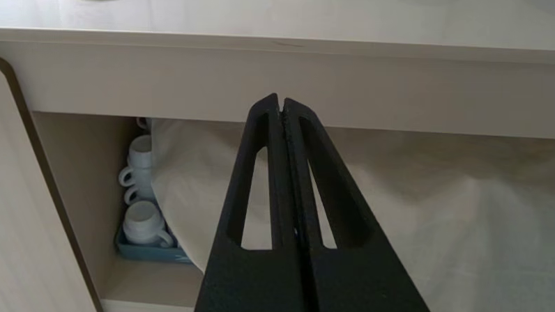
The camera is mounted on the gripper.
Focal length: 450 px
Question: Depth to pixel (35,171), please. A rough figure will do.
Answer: 54 centimeters

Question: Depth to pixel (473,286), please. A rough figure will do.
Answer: 74 centimeters

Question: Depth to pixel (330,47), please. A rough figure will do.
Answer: 42 centimeters

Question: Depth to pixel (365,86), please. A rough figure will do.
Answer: 46 centimeters

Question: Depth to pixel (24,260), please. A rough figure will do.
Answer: 67 centimeters

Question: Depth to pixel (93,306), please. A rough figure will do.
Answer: 74 centimeters

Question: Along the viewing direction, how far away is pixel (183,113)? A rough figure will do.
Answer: 49 centimeters

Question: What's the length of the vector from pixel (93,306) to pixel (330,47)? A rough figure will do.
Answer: 59 centimeters

